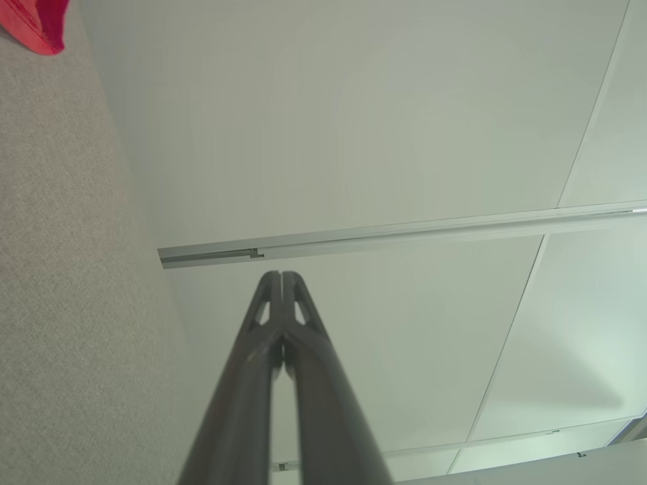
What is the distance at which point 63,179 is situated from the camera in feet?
0.732

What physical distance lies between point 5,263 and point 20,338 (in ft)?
0.145

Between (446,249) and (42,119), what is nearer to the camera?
(42,119)

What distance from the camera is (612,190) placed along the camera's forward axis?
664 millimetres

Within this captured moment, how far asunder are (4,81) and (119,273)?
178mm

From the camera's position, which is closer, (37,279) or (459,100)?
(37,279)

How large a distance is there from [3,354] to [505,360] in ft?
3.223

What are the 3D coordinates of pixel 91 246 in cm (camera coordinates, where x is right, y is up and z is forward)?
(-19.0, -0.4, 25.2)

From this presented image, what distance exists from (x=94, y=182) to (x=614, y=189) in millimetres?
841

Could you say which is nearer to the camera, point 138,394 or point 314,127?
point 138,394

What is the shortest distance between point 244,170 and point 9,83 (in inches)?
14.20

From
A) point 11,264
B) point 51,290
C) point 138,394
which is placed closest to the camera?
point 11,264

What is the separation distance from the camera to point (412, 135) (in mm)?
538

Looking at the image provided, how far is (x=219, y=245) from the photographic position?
23.90 inches

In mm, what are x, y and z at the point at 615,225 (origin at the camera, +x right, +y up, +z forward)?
(580, 33, 712)

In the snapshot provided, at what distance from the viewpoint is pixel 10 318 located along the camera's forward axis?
0.541ft

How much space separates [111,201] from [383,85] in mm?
397

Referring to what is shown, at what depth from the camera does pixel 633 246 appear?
0.751 metres

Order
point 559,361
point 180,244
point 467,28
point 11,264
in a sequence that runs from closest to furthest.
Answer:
point 11,264 < point 467,28 < point 180,244 < point 559,361

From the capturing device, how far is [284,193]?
22.11 inches

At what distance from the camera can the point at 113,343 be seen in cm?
27.3

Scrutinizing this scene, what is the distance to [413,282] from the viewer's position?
709 mm

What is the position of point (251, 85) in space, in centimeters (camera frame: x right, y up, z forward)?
(-10.5, 22.5, 46.5)
